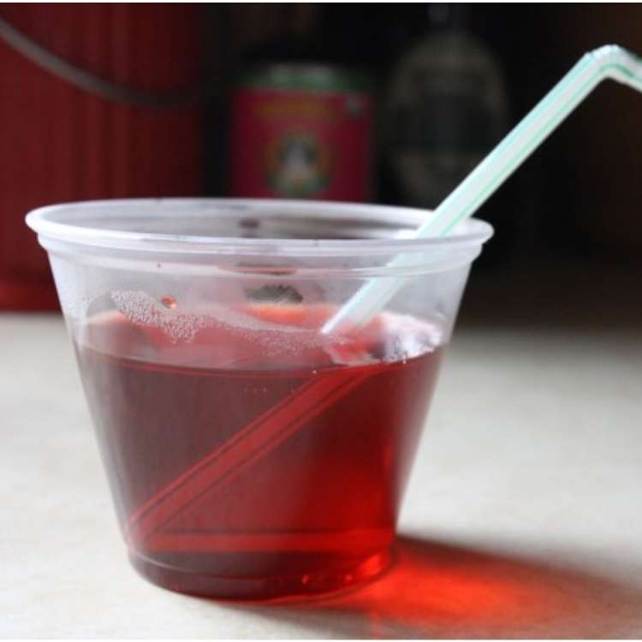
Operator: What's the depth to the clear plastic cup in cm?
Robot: 34.7
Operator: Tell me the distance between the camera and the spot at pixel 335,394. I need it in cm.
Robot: 35.0
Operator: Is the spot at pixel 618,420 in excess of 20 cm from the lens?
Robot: Yep.
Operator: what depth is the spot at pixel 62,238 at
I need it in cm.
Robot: 35.0
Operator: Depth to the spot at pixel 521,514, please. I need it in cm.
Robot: 41.3
